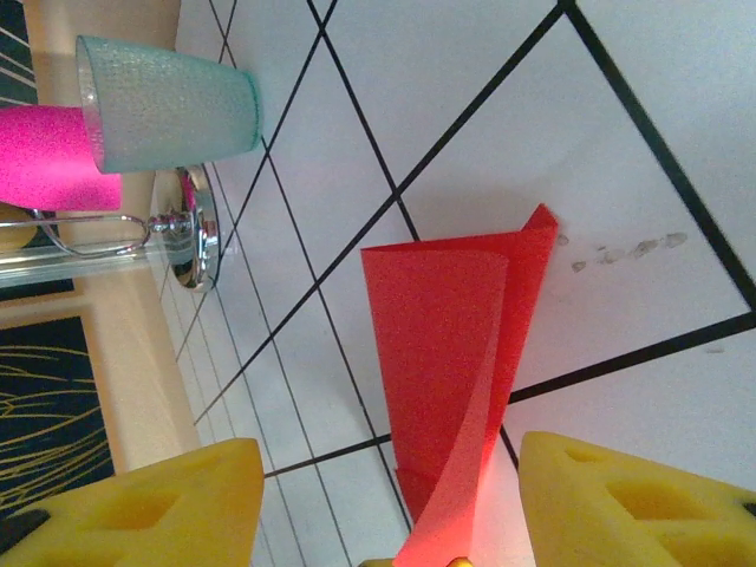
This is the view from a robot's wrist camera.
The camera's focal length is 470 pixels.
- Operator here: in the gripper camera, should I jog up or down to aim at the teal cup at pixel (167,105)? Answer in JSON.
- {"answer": "up"}
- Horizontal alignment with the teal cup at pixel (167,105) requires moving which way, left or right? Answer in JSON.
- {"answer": "left"}
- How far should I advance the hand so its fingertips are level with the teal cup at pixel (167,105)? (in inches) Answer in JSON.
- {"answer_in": 9}
